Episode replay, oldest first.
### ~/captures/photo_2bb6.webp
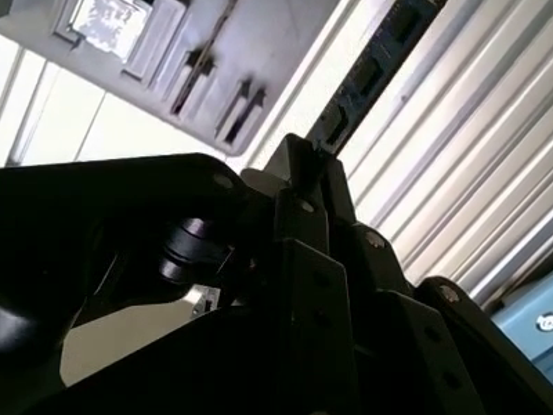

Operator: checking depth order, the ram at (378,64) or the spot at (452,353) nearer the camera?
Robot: the spot at (452,353)
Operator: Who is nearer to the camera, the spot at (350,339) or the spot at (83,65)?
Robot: the spot at (350,339)
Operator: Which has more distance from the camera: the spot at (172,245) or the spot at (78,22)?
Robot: the spot at (78,22)
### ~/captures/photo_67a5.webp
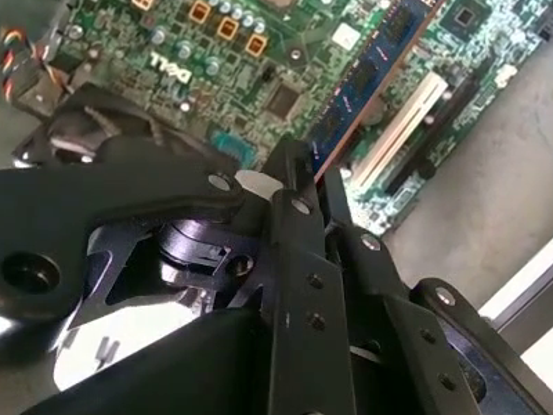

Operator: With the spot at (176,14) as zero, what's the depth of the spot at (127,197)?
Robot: roughly -220 mm
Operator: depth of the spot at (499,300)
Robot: roughly 225 mm
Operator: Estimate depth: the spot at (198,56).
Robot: roughly 326 mm
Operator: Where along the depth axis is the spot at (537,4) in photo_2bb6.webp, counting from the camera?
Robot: roughly 311 mm
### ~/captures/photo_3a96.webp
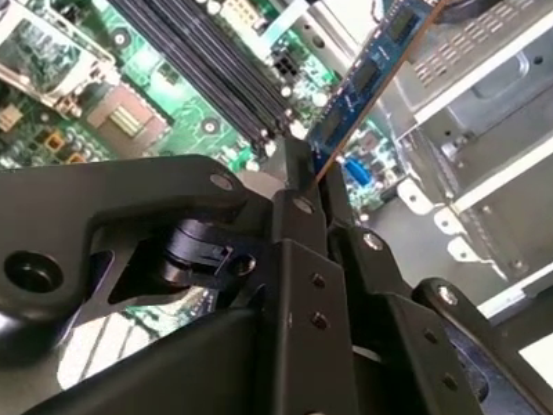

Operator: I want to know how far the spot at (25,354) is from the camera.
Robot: roughly 70 mm
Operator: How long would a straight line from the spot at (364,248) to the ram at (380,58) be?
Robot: roughly 52 mm
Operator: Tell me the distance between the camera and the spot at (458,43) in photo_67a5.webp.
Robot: roughly 318 mm
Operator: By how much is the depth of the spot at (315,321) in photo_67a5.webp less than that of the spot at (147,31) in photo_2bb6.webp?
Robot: 222 mm
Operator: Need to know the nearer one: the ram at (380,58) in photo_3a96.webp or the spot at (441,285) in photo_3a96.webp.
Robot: the spot at (441,285) in photo_3a96.webp
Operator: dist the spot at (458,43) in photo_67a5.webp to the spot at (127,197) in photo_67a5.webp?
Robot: roughly 277 mm
